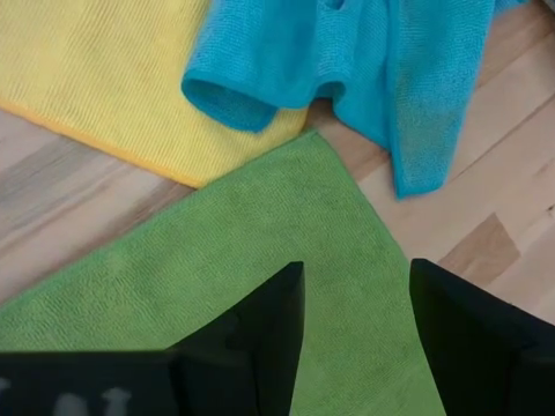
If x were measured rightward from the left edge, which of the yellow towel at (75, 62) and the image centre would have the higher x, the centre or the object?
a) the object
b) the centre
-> b)
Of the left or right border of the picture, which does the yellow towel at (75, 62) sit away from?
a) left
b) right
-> b)
